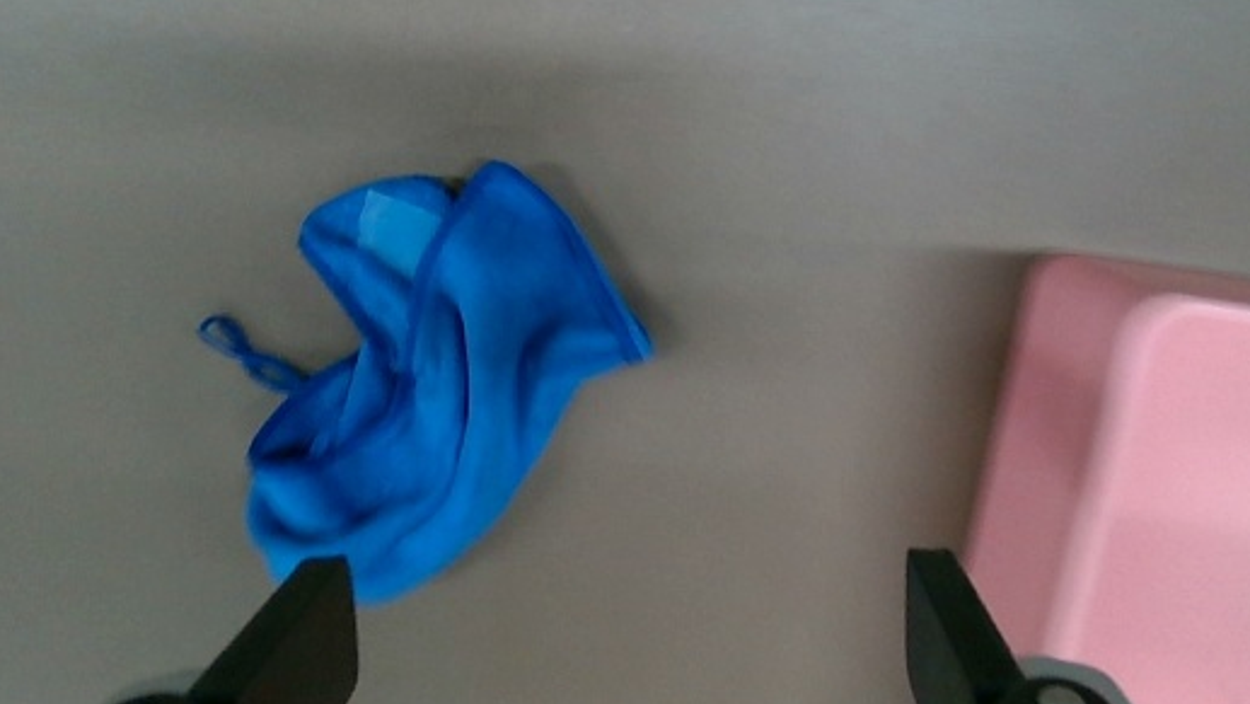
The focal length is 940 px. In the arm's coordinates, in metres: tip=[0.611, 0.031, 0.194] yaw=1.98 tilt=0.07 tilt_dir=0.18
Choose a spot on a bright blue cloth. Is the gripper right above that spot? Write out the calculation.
Bright blue cloth: pixel (475, 291)
Where the gripper would land: (666, 293)
Error right in the picture: about -0.065 m
Error up in the picture: about 0.010 m
Picture right, in the arm's axes = (cos(yaw), sin(yaw)) = (cos(1.98), sin(1.98)) = (-0.398, 0.917)
Picture up, in the arm's axes = (-sin(yaw), cos(yaw)) = (-0.917, -0.398)
Move = error right * picture right + error up * picture up = -0.065 * (-0.398, 0.917) + 0.010 * (-0.917, -0.398) = (0.017, -0.064) m
New position = tip + move = (0.611, 0.031) + (0.017, -0.064) = (0.628, -0.033) m
Distance to move = sqrt(0.017^2 + (-0.064)^2) = 0.066 m
Lined up (within 0.02 m)? 0.066 >= 0.02, so no
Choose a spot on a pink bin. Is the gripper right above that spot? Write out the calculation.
Pink bin: pixel (1214, 521)
Where the gripper would land: (666, 293)
Error right in the picture: about 0.214 m
Error up in the picture: about -0.096 m
Picture right, in the arm's axes = (cos(yaw), sin(yaw)) = (cos(1.98), sin(1.98)) = (-0.398, 0.917)
Picture up, in the arm's axes = (-sin(yaw), cos(yaw)) = (-0.917, -0.398)
Move = error right * picture right + error up * picture up = 0.214 * (-0.398, 0.917) + (-0.096) * (-0.917, -0.398) = (0.003, 0.234) m
New position = tip + move = (0.611, 0.031) + (0.003, 0.234) = (0.614, 0.265) m
Distance to move = sqrt(0.003^2 + 0.234^2) = 0.234 m
Lined up (within 0.02 m)? 0.234 >= 0.02, so no
